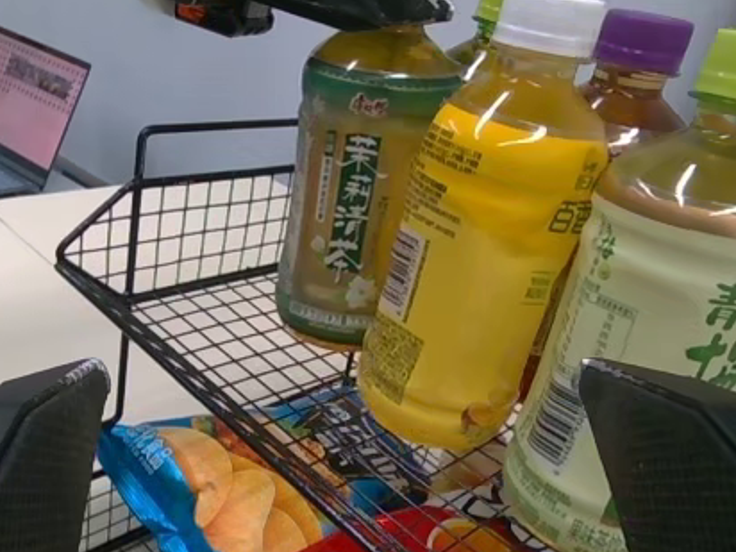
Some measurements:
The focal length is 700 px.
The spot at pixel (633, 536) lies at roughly 9.1 centimetres from the camera.
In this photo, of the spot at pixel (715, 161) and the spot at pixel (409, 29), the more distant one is the spot at pixel (409, 29).
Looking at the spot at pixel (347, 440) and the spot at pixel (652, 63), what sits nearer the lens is the spot at pixel (652, 63).
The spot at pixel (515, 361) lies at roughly 23.6 centimetres from the camera.
